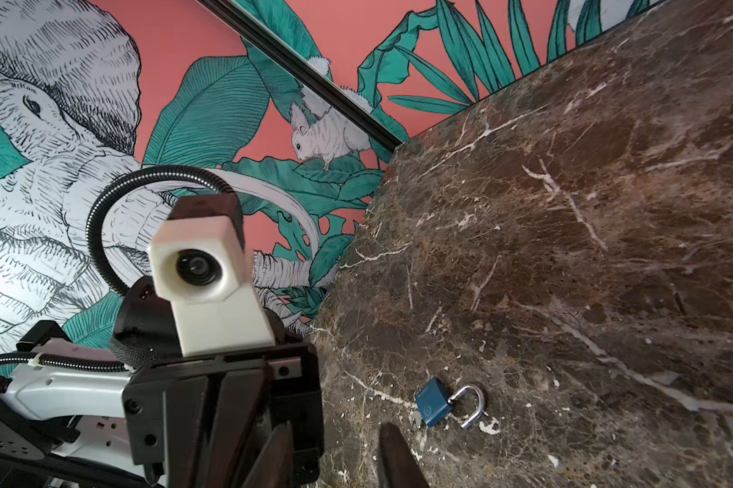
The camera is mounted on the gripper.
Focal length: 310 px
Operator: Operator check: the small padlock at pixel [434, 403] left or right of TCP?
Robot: Right for the small padlock at pixel [434, 403].
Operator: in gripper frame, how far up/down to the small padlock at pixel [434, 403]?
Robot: The gripper should go 7.4 in down.
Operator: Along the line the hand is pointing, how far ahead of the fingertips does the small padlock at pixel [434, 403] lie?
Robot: 6.7 in along the approach axis.
